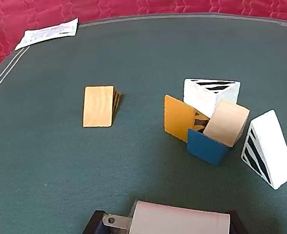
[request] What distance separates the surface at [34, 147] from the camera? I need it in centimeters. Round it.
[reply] 22cm
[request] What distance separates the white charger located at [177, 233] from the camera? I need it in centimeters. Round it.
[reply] 9cm
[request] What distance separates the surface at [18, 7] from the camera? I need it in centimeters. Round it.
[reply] 54cm
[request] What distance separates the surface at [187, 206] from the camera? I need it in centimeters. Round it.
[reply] 16cm
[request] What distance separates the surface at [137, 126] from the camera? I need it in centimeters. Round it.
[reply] 23cm
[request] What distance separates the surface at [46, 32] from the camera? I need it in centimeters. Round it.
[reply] 52cm
